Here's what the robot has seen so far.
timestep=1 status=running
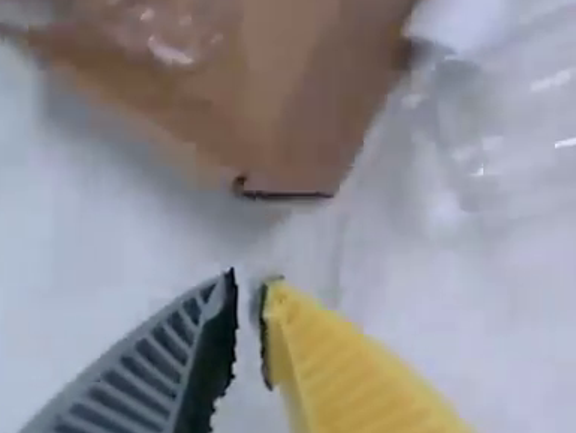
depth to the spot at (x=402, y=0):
173 mm
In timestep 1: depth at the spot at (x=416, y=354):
194 mm
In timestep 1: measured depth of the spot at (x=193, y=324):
116 mm
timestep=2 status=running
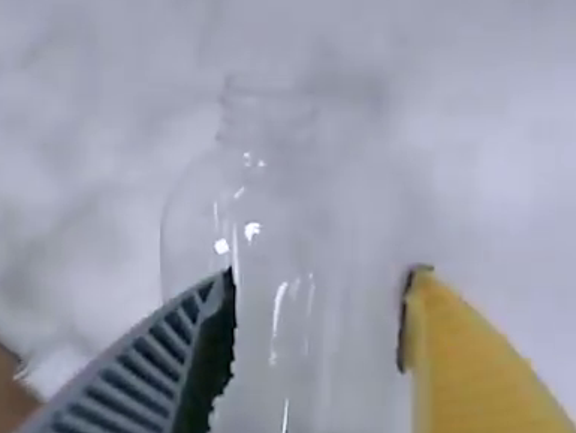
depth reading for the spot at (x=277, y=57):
159 mm
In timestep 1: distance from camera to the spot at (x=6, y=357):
302 mm
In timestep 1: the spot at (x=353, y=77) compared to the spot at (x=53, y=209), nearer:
The spot at (x=353, y=77)
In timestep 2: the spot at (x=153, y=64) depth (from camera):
161 mm
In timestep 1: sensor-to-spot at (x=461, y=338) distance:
187 mm
